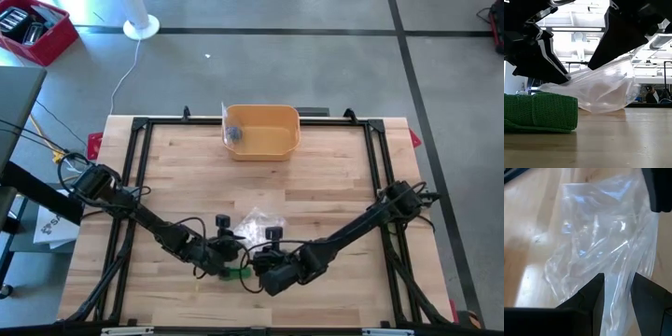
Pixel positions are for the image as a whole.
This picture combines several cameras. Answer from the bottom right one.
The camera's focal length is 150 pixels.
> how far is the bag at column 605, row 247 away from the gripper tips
Roughly 98 mm
